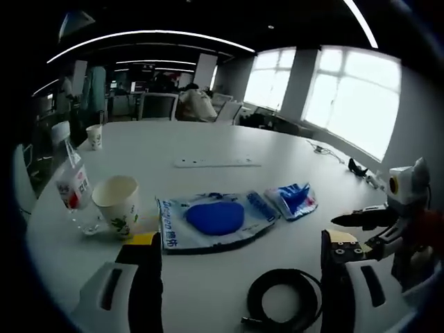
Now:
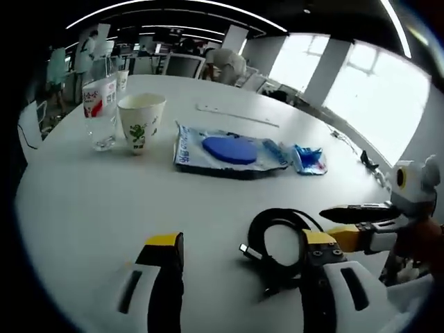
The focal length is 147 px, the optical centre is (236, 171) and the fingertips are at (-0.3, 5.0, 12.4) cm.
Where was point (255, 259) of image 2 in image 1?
[256, 324]
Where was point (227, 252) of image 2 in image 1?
[230, 326]
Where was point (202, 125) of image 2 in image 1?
[183, 191]
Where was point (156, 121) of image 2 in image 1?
[134, 210]
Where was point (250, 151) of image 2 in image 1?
[235, 215]
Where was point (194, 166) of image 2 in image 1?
[183, 249]
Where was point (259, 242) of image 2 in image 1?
[258, 309]
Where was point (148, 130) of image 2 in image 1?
[129, 220]
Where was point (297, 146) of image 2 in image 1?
[283, 189]
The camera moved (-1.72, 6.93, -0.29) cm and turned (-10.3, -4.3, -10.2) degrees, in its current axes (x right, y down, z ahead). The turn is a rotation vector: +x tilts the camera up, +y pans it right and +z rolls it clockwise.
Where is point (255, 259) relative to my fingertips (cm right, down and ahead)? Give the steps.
Same point in image 1: (256, 324)
Lens distortion: too large to triangulate
Depth by eye ≈ 12.9 cm
Right of the camera ≈ 2.0 cm
Down from the camera ≈ 9.0 cm
From the fingertips = (right, down, depth) − fingertips = (2.0, 9.0, 12.9) − (-0.3, 5.0, 12.4) = (2.3, 4.0, 0.5) cm
Between the fingers? no
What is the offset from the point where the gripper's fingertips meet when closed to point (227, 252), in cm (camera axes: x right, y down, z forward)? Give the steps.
Same point in image 1: (230, 326)
Lens distortion: too large to triangulate
Depth by eye ≈ 13.8 cm
Right of the camera ≈ -0.9 cm
Down from the camera ≈ 8.5 cm
From the fingertips = (right, down, depth) − fingertips = (-0.9, 8.5, 13.8) − (-0.3, 5.0, 12.4) = (-0.6, 3.5, 1.4) cm
Between the fingers? no
